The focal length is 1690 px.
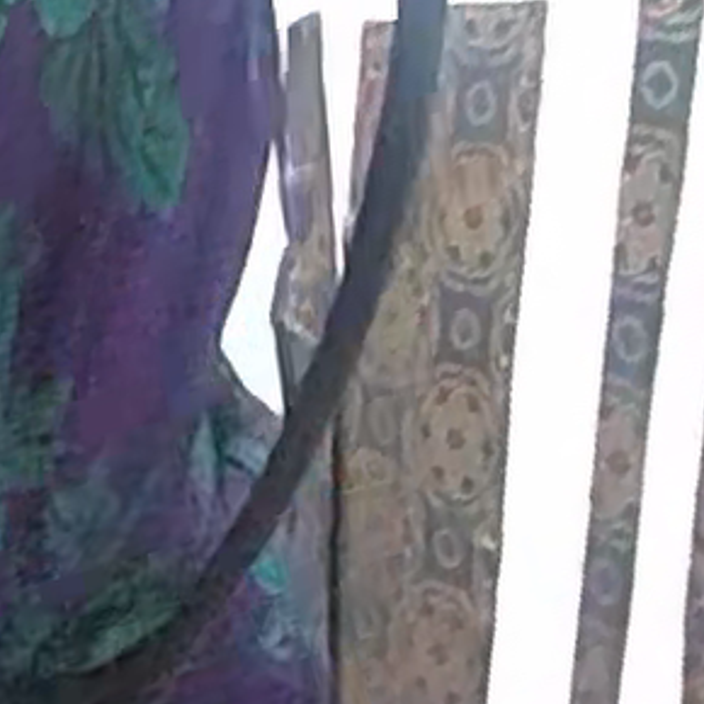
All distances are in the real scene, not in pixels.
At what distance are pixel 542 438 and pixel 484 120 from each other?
0.14 m

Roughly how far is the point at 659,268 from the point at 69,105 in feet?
1.45

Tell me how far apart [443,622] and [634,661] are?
113 millimetres

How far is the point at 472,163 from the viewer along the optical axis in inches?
28.47

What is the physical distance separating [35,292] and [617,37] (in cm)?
46.5

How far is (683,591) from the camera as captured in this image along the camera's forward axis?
0.64 meters

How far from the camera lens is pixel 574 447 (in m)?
0.68

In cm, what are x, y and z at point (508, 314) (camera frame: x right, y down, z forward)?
(6.5, -1.6, 71.1)

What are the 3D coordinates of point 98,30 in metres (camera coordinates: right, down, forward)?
(-0.035, -0.045, 0.233)

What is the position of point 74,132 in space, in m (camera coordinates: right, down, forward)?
(-0.039, -0.031, 0.233)

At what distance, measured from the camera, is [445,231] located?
73.6 cm

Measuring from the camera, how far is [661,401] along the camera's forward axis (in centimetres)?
64.7

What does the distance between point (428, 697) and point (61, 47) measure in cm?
56.7

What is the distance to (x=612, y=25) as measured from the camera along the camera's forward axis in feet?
2.17

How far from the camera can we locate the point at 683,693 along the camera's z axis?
0.64 meters

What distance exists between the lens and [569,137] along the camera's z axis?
2.239 ft

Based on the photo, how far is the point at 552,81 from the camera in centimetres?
68.9
